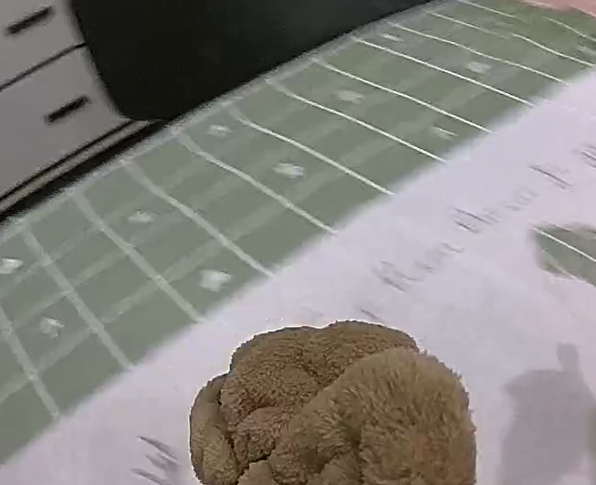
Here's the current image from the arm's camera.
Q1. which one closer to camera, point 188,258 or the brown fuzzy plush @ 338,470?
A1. The brown fuzzy plush @ 338,470 sits closer.

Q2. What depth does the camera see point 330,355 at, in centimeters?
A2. That's 15.7 cm.

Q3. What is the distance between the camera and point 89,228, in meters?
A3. Around 0.478 m.

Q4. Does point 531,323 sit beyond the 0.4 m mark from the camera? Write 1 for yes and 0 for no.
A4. 0

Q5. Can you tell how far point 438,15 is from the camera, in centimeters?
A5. Around 64.4 cm.

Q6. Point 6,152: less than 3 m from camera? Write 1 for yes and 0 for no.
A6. 1

